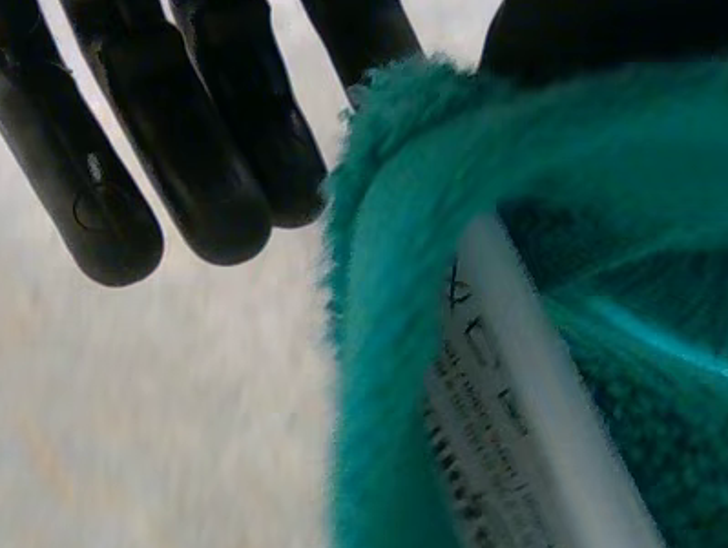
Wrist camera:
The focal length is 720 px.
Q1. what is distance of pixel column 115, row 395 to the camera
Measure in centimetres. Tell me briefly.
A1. The camera is separated from pixel column 115, row 395 by 68.4 centimetres.

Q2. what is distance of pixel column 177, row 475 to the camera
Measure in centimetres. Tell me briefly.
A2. The camera is separated from pixel column 177, row 475 by 67.0 centimetres.

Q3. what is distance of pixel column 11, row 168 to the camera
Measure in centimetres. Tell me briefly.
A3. The camera is separated from pixel column 11, row 168 by 74.4 centimetres.

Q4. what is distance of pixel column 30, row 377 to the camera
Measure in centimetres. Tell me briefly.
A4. The camera is separated from pixel column 30, row 377 by 67.6 centimetres.

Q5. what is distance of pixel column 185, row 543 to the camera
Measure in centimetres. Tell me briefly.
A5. The camera is separated from pixel column 185, row 543 by 65.2 centimetres.

